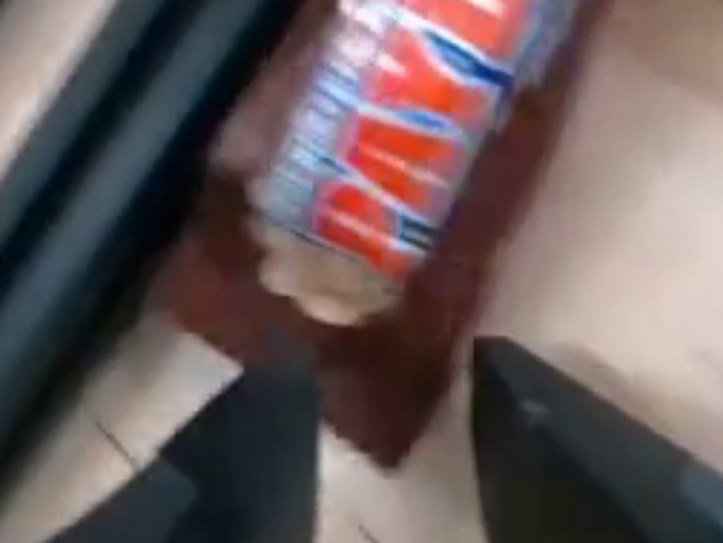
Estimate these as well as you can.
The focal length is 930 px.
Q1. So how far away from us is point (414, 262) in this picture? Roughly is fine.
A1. roughly 10 centimeters

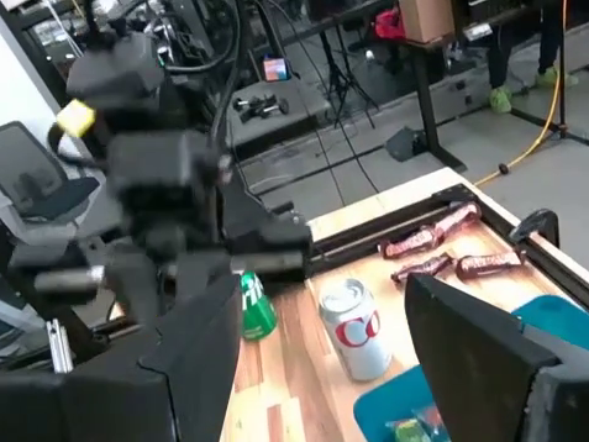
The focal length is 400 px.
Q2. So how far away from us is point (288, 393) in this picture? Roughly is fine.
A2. roughly 52 centimeters

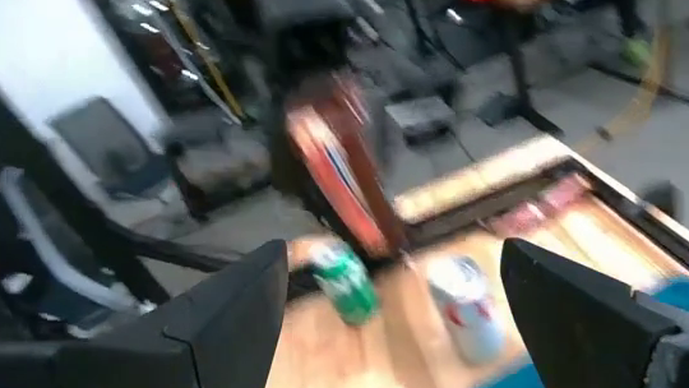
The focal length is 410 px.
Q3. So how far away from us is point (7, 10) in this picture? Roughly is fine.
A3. roughly 287 centimeters

